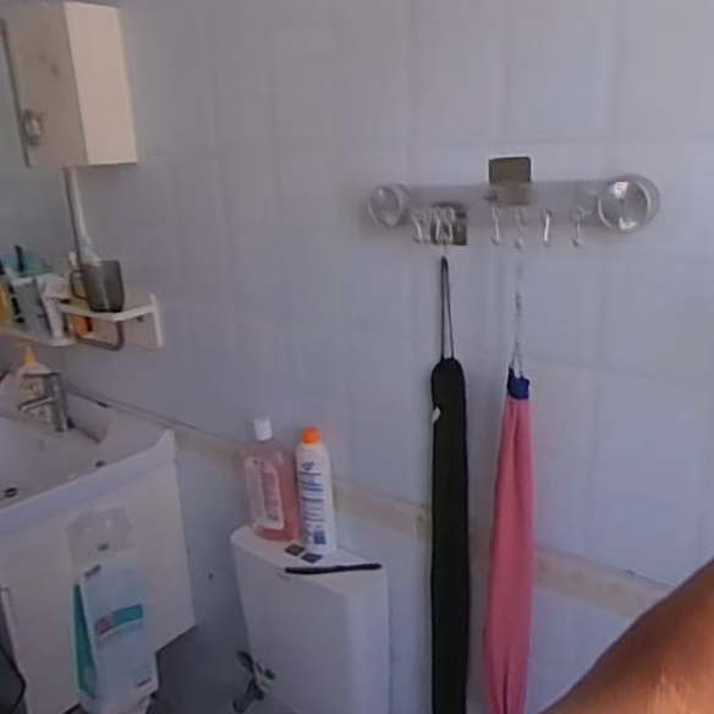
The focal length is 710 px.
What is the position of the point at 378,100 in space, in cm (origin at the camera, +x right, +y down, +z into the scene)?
(3.2, -38.6, 106.9)

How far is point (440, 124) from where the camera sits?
3.301 ft

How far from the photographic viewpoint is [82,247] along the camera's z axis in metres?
1.588

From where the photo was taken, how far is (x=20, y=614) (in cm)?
144.1

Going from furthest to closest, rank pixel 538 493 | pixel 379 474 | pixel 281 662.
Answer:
pixel 281 662 → pixel 379 474 → pixel 538 493

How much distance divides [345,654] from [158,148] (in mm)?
1055

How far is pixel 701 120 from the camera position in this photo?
2.662ft

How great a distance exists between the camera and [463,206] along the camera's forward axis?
1.001 metres

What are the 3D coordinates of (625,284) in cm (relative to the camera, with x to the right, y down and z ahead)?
(34.1, -9.2, 90.1)

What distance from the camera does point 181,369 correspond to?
158.1 cm

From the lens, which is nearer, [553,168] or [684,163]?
[684,163]

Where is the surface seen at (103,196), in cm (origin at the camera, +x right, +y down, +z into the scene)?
(-55.3, -35.0, 154.5)

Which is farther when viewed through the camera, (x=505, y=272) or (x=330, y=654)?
(x=330, y=654)

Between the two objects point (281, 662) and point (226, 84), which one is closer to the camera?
point (226, 84)

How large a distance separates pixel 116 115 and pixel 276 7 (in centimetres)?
47.4

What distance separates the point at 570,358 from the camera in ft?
3.126

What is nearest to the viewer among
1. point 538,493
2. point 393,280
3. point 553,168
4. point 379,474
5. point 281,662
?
point 553,168

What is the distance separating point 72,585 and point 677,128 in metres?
1.418

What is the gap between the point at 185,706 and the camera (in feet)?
6.064

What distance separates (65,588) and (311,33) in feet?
3.978

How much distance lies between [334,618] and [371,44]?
1.009 meters

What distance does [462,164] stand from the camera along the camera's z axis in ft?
3.246

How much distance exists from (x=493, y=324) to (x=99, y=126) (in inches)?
36.07
